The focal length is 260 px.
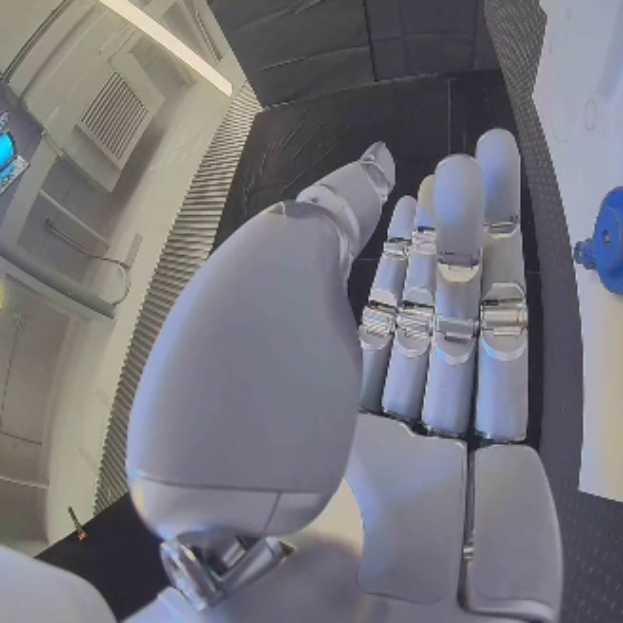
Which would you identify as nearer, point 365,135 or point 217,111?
point 365,135

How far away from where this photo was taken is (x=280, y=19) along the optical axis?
833 mm

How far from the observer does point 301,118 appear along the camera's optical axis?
1.107m

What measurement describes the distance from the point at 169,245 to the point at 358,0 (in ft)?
4.279

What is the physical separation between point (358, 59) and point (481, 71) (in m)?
0.557

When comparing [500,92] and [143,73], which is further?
[143,73]

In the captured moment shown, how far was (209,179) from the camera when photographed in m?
1.295

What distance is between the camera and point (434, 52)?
29.48 inches

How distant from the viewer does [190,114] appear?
64.73 inches

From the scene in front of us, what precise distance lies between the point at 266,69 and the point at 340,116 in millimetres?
498

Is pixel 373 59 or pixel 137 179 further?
pixel 137 179

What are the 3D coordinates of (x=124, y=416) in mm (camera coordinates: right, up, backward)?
(-915, -443, -1064)

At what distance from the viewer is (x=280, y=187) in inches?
40.11

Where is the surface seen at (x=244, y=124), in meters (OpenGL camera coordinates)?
(-0.422, 0.881, -1.337)

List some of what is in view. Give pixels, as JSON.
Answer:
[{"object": "gear", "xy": [622, 238]}]

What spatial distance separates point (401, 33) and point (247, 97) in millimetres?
1092

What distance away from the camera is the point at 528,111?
227 millimetres

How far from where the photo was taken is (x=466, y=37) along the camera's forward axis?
639mm
